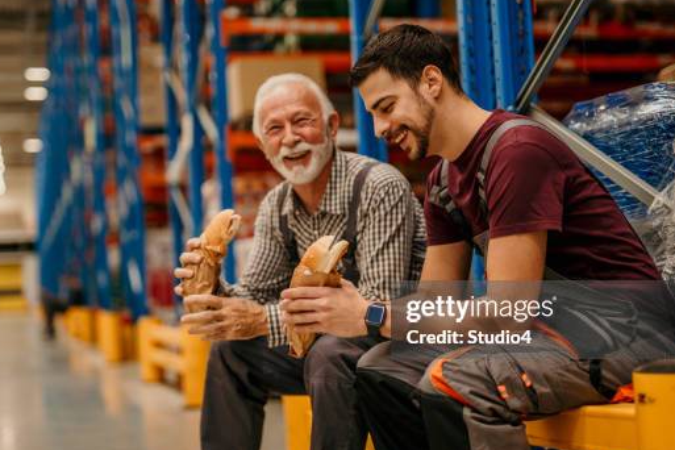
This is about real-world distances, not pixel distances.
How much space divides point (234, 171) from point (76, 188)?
9.50 meters

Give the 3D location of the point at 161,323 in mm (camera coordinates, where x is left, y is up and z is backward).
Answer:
(1591, -884, -7962)

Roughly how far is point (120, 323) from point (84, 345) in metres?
3.31

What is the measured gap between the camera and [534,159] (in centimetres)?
191

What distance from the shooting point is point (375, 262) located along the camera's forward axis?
2.61m

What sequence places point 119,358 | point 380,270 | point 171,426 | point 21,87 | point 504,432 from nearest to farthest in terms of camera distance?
point 504,432 < point 380,270 < point 171,426 < point 119,358 < point 21,87

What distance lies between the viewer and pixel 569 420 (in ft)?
6.50

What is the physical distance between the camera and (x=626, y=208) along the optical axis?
8.45 ft

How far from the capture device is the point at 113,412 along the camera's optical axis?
5.58 meters

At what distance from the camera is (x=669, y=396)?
1673 millimetres

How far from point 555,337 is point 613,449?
10.2 inches

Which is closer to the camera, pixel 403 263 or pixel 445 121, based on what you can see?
pixel 445 121

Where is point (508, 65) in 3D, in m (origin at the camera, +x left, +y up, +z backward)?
(-0.57, 0.54, -2.99)

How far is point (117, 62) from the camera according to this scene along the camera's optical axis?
936cm

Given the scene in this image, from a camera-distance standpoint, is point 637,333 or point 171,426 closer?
point 637,333

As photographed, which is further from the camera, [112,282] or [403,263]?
[112,282]

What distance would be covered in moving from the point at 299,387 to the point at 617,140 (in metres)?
1.22

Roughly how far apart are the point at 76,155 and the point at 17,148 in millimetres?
23913

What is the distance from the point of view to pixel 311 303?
2.06 m

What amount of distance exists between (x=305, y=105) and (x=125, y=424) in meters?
2.86

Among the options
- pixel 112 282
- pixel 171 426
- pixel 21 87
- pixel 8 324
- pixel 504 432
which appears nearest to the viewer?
pixel 504 432

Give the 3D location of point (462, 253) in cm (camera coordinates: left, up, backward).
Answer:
(-33, -8, -236)

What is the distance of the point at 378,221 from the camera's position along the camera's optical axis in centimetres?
266
